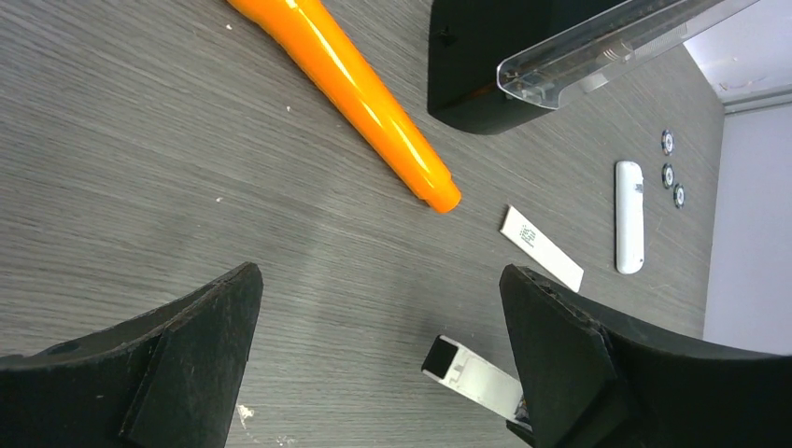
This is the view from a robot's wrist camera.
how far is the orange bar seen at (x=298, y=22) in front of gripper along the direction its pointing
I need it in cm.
Still 15 cm.

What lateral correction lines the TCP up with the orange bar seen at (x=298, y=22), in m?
0.05 m left, more or less.

